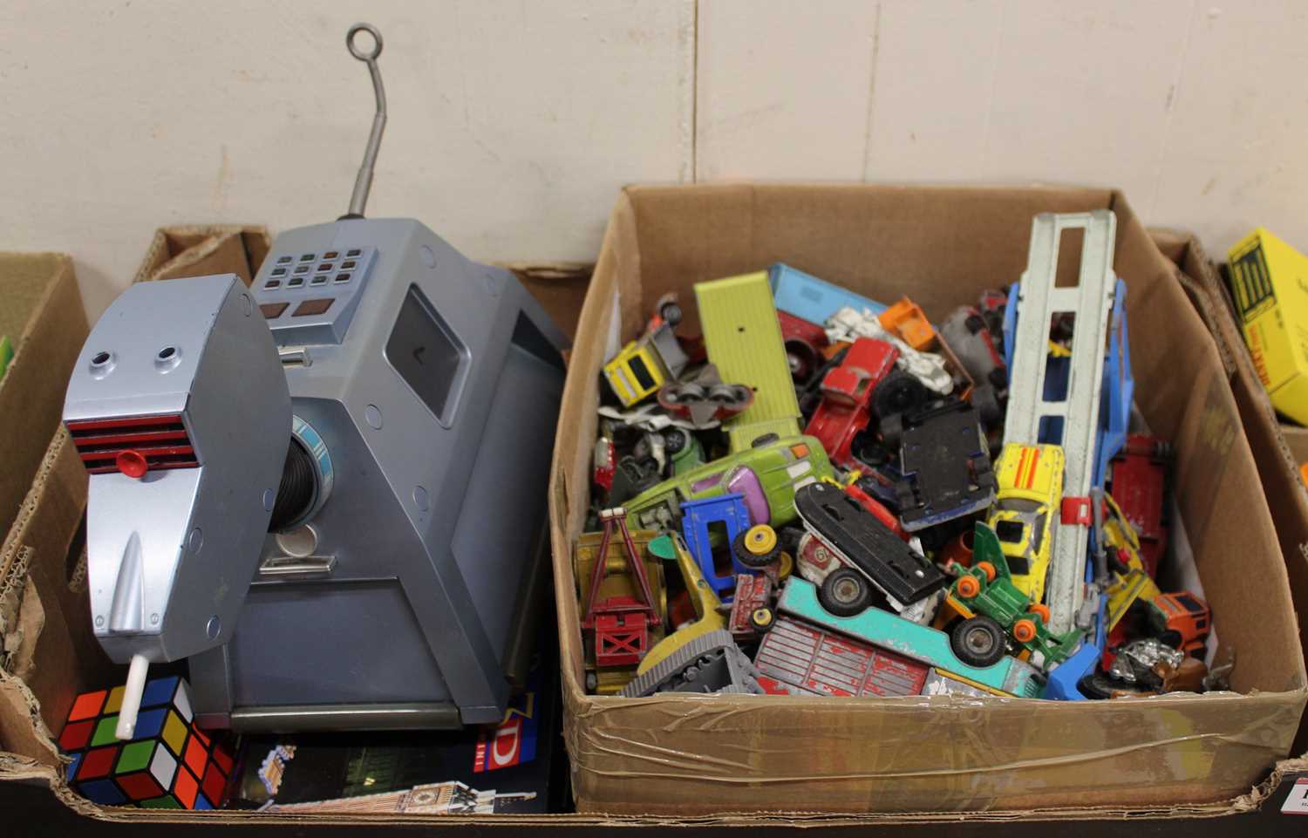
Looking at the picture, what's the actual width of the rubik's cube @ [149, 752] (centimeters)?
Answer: approximately 5.6 cm
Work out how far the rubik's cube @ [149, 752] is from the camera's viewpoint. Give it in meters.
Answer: approximately 0.589 m
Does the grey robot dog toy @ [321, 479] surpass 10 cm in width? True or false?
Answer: true
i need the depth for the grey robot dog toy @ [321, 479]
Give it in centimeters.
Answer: approximately 54.2 cm
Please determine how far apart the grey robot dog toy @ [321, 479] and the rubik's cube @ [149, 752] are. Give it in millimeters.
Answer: approximately 154 mm
